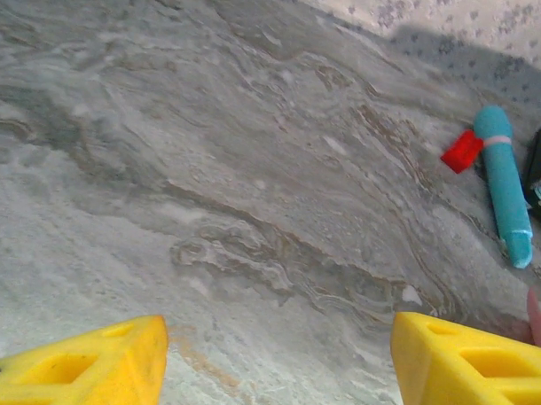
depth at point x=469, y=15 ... 0.523m
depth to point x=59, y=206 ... 0.269m
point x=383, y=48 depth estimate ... 0.546m
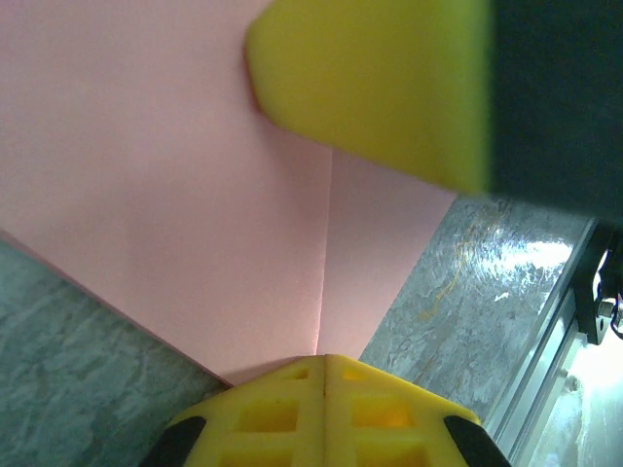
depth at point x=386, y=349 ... 0.113m
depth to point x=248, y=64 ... 0.070m
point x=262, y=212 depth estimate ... 0.077m
